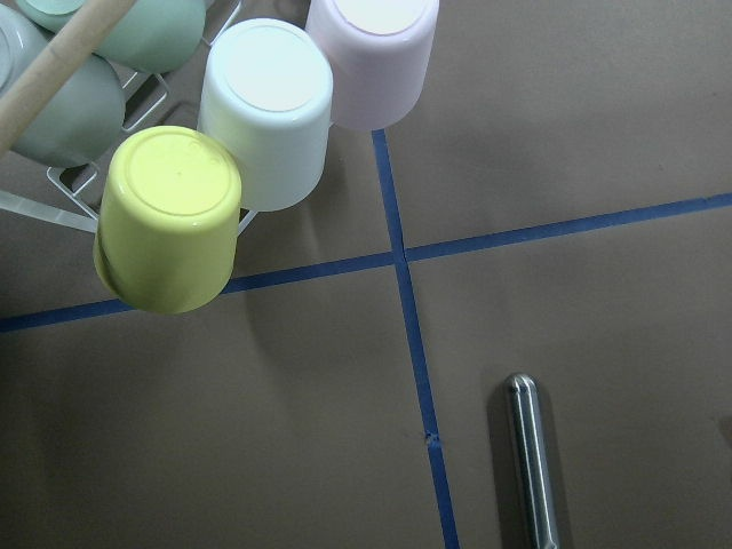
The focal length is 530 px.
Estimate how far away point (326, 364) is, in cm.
38.3
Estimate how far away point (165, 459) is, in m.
0.38
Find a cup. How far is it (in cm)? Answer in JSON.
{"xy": [168, 216], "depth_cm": 23.0}
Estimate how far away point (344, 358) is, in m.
0.38
